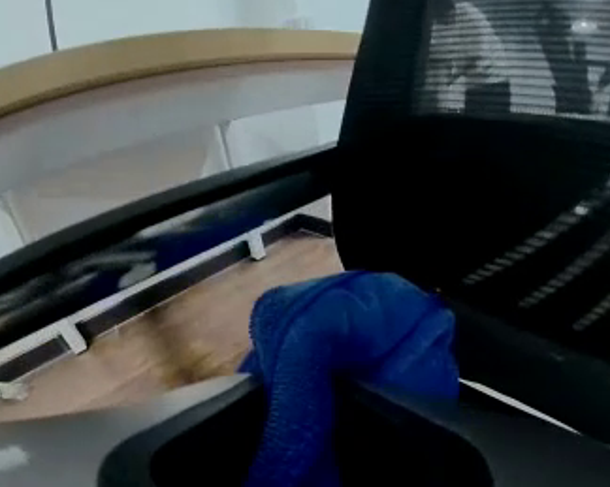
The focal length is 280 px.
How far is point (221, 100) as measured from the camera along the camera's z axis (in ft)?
0.767

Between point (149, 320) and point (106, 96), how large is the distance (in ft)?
3.838

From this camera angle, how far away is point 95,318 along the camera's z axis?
1044mm

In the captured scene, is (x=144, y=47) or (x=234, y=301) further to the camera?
(x=234, y=301)

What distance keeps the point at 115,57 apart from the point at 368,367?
23.0 cm

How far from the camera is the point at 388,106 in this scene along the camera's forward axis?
14.7 centimetres

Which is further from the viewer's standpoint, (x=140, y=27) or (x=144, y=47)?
(x=140, y=27)

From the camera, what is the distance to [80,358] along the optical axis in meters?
0.955

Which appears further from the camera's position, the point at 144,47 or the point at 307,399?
the point at 144,47

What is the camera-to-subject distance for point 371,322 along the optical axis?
10.7 cm

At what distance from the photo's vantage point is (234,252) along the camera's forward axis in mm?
1428

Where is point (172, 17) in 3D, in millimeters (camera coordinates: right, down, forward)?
(-551, -932, 920)

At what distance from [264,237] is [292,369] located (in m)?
1.441

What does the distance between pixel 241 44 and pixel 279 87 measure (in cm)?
7.2

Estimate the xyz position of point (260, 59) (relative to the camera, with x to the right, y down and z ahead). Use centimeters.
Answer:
(-4.1, -16.9, 23.1)

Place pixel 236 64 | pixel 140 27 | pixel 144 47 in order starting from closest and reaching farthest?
pixel 144 47, pixel 236 64, pixel 140 27

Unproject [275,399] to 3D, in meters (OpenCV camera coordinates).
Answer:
(-0.010, 0.052, 0.087)

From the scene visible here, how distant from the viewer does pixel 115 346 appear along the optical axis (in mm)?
999

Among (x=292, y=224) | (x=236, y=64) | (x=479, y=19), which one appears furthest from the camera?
(x=292, y=224)

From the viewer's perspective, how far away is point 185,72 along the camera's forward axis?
20.3 centimetres

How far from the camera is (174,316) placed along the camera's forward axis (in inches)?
44.26

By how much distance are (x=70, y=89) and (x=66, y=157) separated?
0.167ft

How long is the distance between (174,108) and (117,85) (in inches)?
1.93
